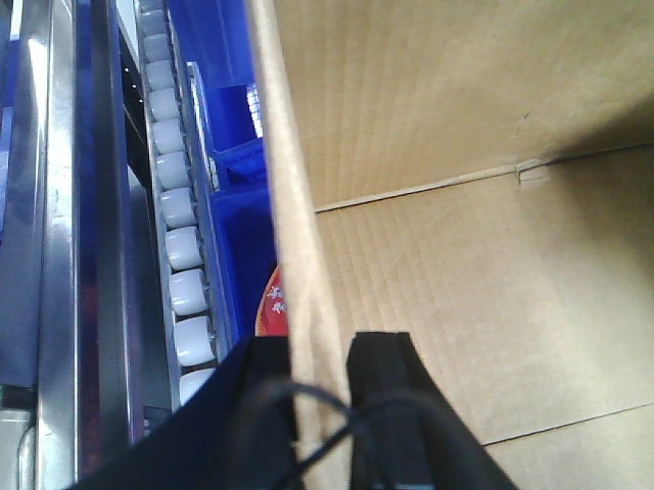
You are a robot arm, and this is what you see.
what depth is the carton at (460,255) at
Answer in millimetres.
It's roughly 314 millimetres from the lens.
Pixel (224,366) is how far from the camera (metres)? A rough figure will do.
That's 0.10 metres.
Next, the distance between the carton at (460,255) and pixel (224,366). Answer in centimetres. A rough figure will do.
~24 centimetres
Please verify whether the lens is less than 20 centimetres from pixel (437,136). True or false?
False
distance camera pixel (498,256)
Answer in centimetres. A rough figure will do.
That's 31 centimetres.
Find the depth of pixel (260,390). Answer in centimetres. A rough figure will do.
9 centimetres.
